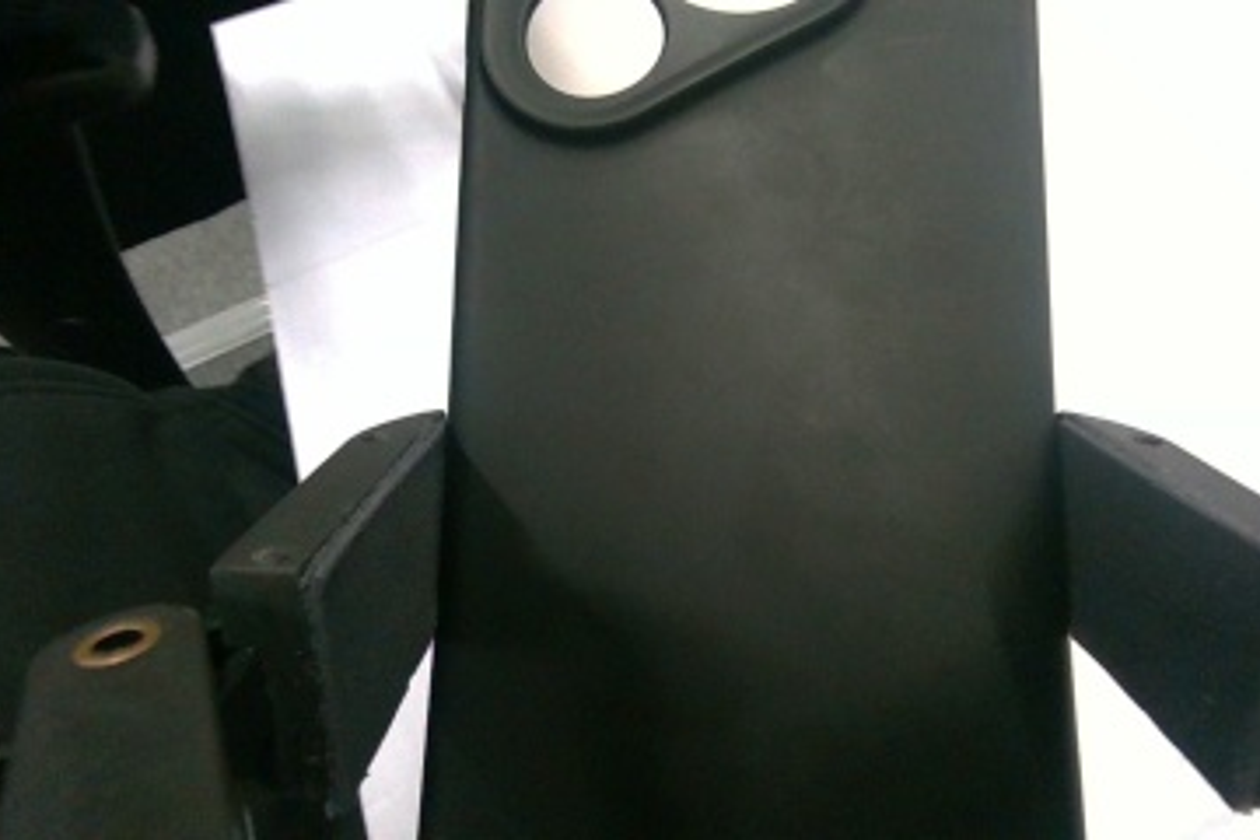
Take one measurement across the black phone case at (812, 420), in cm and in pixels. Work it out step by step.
True span ≈ 6.6 cm
Edges: (453, 420), (1051, 420)
Span in the image = 1051 - 453 = 598 px
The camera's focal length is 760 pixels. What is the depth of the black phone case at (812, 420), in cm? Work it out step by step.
Distance = focal length · true span / span in the image = 760 · 6.6 / 598 = 8.4 cm
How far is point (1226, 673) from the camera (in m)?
0.066
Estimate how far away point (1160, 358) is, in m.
0.234
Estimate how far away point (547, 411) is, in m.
0.085
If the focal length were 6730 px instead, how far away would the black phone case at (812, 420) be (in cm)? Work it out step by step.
Distance = focal length · true span / span in the image = 6730 · 6.6 / 598 = 74.3 cm
